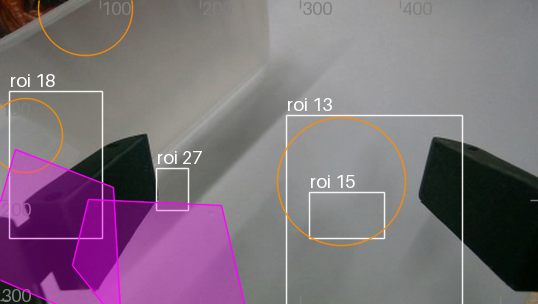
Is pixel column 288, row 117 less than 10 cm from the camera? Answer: Nope
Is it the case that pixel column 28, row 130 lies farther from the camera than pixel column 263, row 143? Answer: Yep
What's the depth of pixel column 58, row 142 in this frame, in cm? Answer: 19 cm
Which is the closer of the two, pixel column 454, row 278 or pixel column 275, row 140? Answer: Pixel column 454, row 278
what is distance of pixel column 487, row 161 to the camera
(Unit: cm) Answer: 7 cm
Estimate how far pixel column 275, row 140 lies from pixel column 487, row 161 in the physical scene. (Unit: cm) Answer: 11 cm
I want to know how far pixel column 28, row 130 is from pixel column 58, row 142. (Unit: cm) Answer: 3 cm
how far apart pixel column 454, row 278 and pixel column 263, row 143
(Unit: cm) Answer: 11 cm
